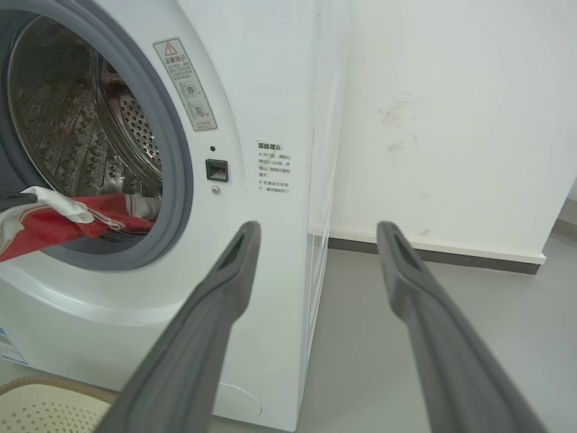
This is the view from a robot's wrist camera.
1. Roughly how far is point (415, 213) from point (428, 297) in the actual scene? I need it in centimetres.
89.3 cm
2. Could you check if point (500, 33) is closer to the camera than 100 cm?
yes
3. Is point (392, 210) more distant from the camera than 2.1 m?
no
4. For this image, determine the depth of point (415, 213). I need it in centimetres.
89.6 cm
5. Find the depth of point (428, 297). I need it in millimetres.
77 mm
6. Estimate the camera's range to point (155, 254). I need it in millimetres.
390 mm
